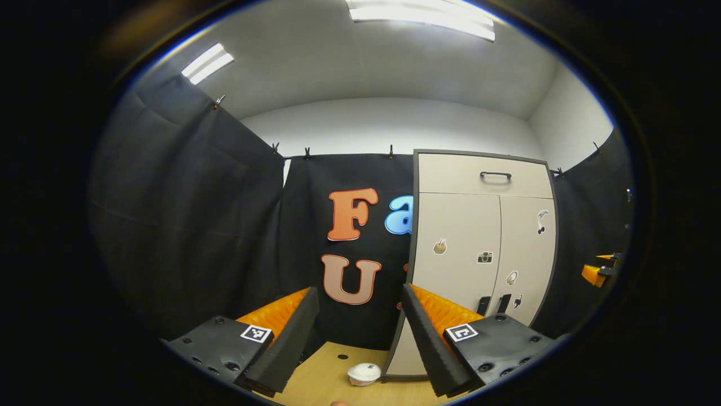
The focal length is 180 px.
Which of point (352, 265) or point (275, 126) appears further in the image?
point (275, 126)

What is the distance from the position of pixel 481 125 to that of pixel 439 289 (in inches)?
84.72

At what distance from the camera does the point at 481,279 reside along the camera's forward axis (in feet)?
1.338

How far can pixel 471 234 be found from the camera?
1.511 ft

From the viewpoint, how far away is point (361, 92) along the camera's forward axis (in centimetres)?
182.6

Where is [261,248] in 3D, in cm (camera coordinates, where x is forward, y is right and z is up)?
(90.4, -57.9, -29.3)

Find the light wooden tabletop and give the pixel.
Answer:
(326,378)

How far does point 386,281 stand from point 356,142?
1.479m

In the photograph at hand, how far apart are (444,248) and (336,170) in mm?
866

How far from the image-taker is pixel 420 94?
1.745 meters

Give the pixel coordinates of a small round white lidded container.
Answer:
(364, 373)

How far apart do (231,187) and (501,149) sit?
8.073ft

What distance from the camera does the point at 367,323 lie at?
825 millimetres

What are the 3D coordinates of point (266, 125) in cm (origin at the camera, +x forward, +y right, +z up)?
(208.1, -134.4, 127.2)

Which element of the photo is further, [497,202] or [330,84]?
[330,84]

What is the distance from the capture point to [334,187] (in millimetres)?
1070

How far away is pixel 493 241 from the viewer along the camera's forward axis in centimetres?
43.2

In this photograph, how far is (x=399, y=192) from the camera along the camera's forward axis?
1.000m

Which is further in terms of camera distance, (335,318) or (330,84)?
(330,84)
